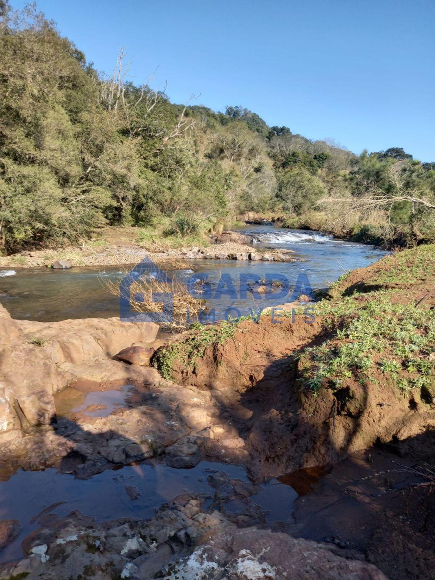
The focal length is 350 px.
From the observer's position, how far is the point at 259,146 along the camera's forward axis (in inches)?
2099

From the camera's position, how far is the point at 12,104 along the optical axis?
1522 centimetres

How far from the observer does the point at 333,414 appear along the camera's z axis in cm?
405

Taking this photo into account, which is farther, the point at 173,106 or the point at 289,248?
the point at 173,106

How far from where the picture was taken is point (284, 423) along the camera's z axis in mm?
4406

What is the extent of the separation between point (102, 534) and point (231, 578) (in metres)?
1.11

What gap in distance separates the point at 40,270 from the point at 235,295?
8.99 meters

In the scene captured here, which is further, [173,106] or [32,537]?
[173,106]

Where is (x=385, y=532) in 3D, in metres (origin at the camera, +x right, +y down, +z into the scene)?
(1.29, 1.86, 2.71)

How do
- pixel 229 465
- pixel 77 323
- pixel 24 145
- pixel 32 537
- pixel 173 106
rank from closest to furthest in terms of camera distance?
pixel 32 537 → pixel 229 465 → pixel 77 323 → pixel 24 145 → pixel 173 106

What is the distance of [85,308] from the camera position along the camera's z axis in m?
10.7

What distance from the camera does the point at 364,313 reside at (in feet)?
19.3

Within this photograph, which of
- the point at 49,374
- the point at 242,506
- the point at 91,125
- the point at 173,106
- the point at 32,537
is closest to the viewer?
the point at 32,537

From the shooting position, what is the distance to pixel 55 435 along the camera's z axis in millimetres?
4426

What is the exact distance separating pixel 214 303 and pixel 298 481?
7726 millimetres

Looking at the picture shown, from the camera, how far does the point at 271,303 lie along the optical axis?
11.5 meters

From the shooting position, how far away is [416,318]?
17.8 ft

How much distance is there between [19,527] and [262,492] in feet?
7.37

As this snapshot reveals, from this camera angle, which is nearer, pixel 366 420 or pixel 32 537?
pixel 32 537

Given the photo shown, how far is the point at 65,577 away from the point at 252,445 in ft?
7.82

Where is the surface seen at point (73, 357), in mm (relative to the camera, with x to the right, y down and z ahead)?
(-2687, 1256, 6590)

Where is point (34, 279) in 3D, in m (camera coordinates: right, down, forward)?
(-7.26, -0.43, 14.01)

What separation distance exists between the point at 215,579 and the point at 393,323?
415 centimetres
